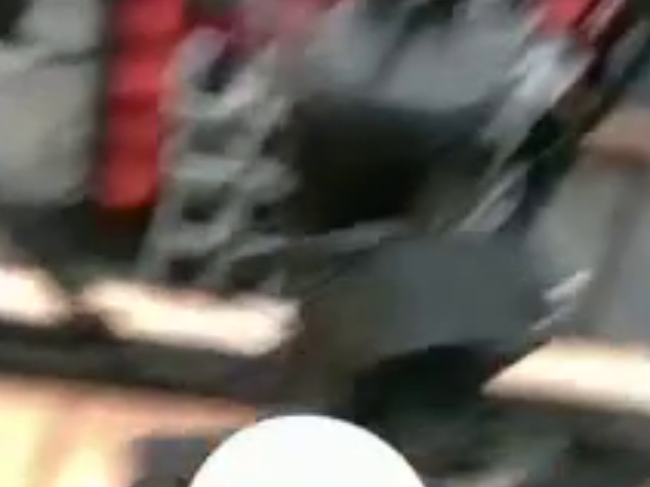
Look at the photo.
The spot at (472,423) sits 32.4 centimetres from the camera.
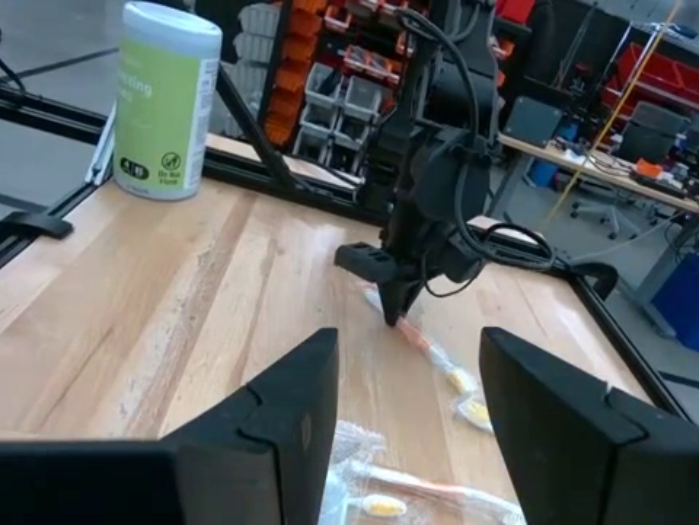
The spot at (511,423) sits 8.5 centimetres from the camera.
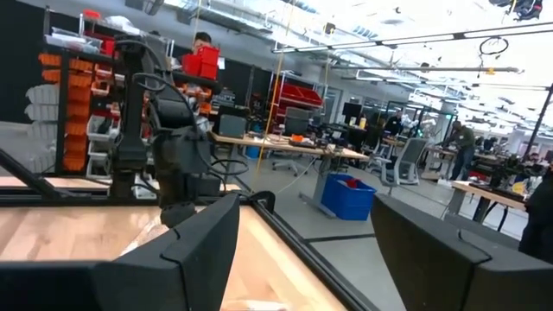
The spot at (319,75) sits 578.0 centimetres from the camera.
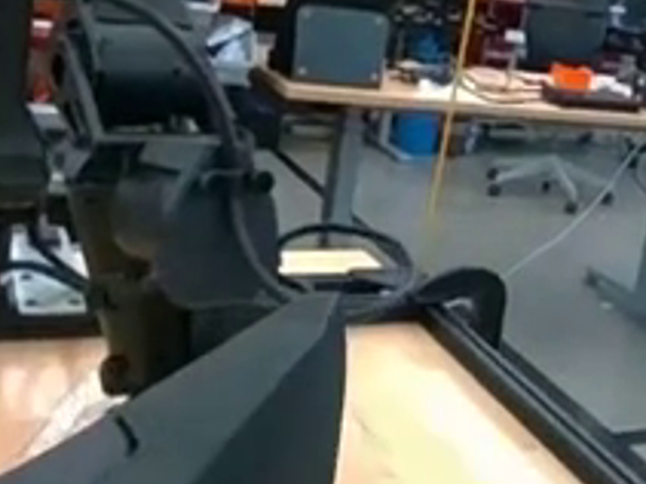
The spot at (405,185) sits 424.3 centimetres from the camera.
